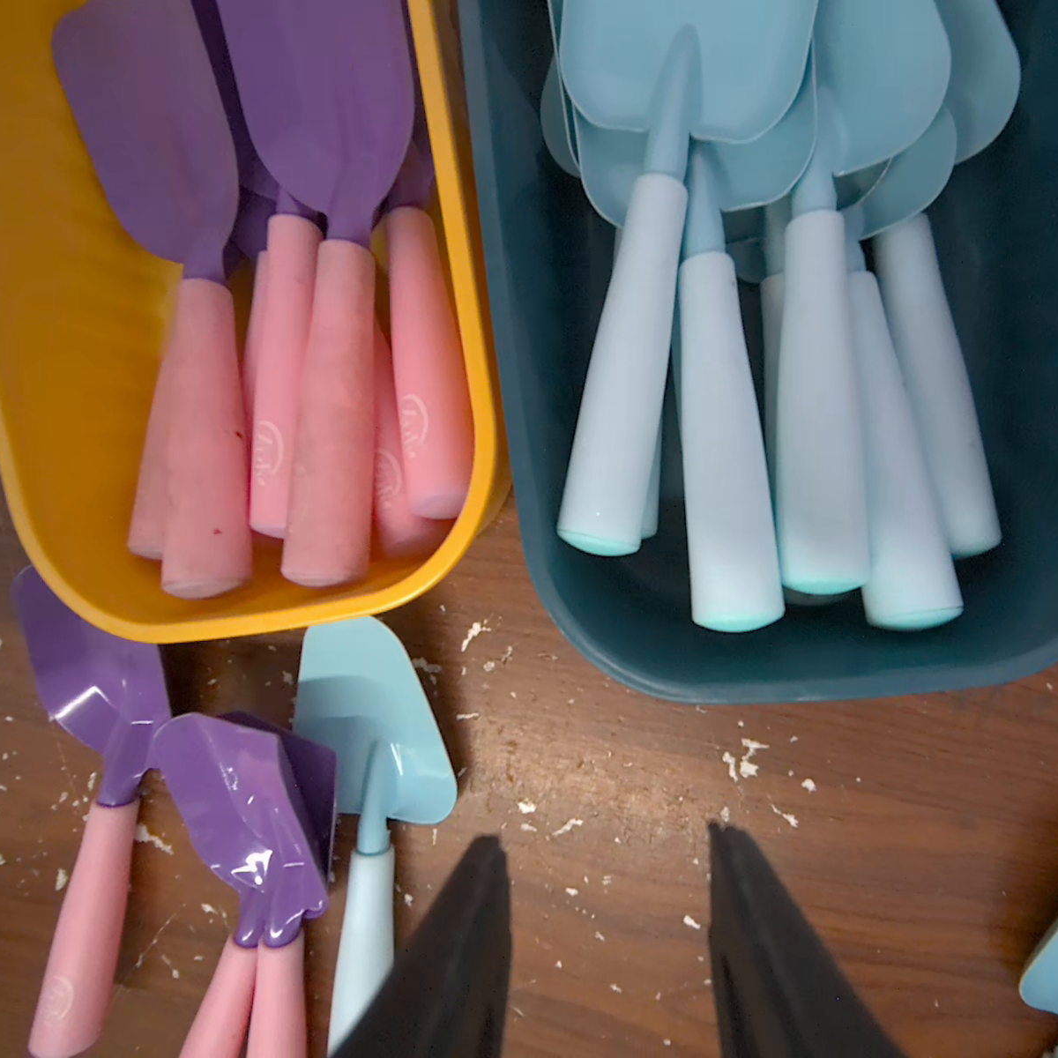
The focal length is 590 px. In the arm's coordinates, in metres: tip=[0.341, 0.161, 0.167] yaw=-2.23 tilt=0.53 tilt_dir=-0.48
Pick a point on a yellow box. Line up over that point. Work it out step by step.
Yellow box: at (63, 292)
Where the gripper would land: (610, 684)
Offset right in the picture ≈ -0.208 m
Offset up in the picture ≈ 0.140 m
Picture right, in the arm's axes = (cos(yaw), sin(yaw)) = (cos(-2.23), sin(-2.23)) = (-0.612, -0.790)
Picture up, in the arm's axes = (-sin(yaw), cos(yaw)) = (0.790, -0.612)
Move = offset right · picture right + offset up · picture up = -0.208 · (-0.612, -0.790) + 0.140 · (0.790, -0.612) = (0.238, 0.079) m
New position = tip + move = (0.341, 0.161) + (0.238, 0.079) = (0.579, 0.240) m
Distance to move = √(0.238² + 0.079²) = 0.251 m
Already lined up (within 0.02 m)? 0.251 ≥ 0.02, so no
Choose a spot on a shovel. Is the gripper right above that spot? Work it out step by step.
Shovel: at (363, 711)
Where the gripper would land: (610, 684)
Offset right in the picture ≈ -0.102 m
Offset up in the picture ≈ -0.012 m
Picture right, in the arm's axes = (cos(yaw), sin(yaw)) = (cos(-2.23), sin(-2.23)) = (-0.612, -0.790)
Picture up, in the arm's axes = (-sin(yaw), cos(yaw)) = (0.790, -0.612)
Move = offset right · picture right + offset up · picture up = -0.102 · (-0.612, -0.790) + (-0.012) · (0.790, -0.612) = (0.053, 0.088) m
New position = tip + move = (0.341, 0.161) + (0.053, 0.088) = (0.394, 0.249) m
Distance to move = √(0.053² + 0.088²) = 0.103 m
Lined up (within 0.02 m)? 0.103 ≥ 0.02, so no
